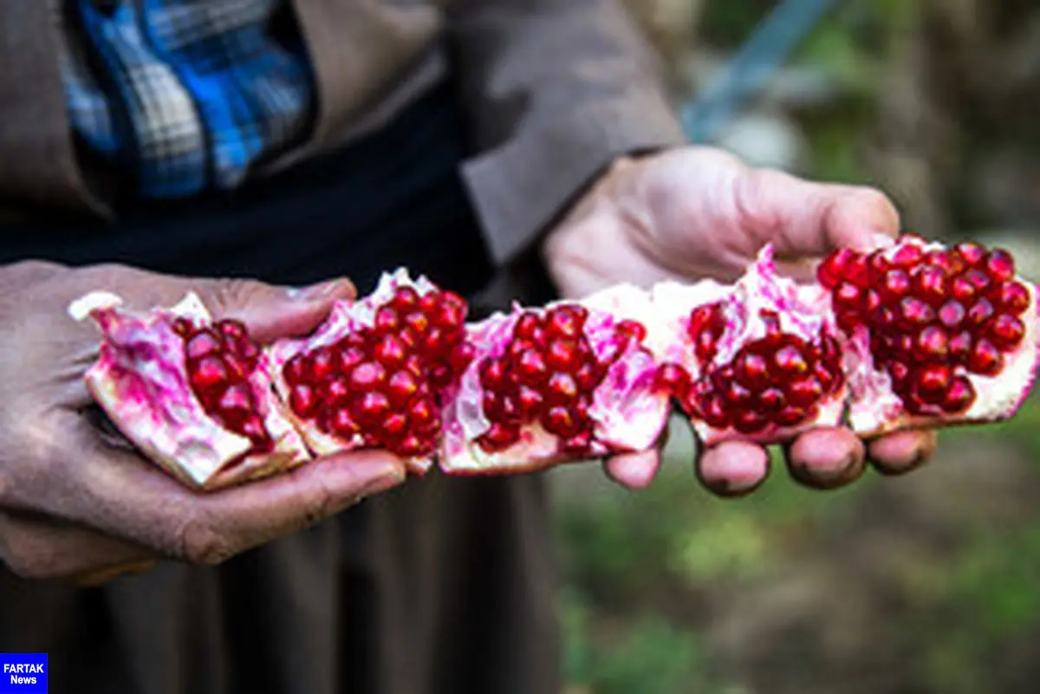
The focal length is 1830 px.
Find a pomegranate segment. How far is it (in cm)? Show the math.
Pixel: (189, 392)
Opposite edges: (77, 301), (282, 469)
Span in pixels = sqrt((282 - 77)**2 + (469 - 301)**2) = 265 px
True span ~ 7.2 cm
Depth = focal length * true span / span in pixels = 1830 * 7.2 / 265 = 49.7 cm
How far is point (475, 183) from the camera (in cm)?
61.0
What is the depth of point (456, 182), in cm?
62.1
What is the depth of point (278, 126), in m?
0.58
